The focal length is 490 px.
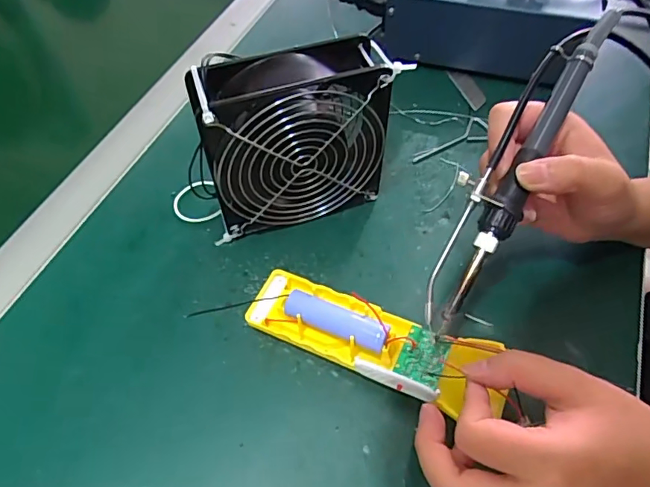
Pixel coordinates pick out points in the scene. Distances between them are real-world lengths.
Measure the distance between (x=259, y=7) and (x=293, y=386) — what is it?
424mm

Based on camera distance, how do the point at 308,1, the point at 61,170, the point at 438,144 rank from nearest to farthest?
the point at 438,144 < the point at 308,1 < the point at 61,170

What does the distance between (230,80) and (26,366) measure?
218 mm

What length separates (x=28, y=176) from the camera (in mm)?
1160

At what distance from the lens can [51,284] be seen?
33.9cm

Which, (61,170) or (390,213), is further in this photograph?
(61,170)

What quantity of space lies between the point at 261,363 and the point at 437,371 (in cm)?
11.1

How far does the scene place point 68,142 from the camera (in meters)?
1.079

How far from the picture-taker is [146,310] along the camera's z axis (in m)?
0.332

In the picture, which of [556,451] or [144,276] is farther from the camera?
[144,276]

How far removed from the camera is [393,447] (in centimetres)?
28.2

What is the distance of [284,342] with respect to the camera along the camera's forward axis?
12.38 inches

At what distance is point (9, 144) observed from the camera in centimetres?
104.4

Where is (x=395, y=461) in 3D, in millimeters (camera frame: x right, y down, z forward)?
(40, 125, 278)

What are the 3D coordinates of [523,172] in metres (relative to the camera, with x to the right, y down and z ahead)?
(0.109, -0.039, 0.266)

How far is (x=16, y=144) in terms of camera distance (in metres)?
1.051

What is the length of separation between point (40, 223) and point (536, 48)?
43.8 cm

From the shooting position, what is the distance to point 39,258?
356 mm

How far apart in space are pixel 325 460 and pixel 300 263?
13.3 centimetres

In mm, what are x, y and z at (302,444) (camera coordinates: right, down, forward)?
(-13, 119, 287)

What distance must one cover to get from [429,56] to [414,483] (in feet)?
1.209

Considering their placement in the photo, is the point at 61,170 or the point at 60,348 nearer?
the point at 60,348

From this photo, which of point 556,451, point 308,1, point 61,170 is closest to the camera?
point 556,451
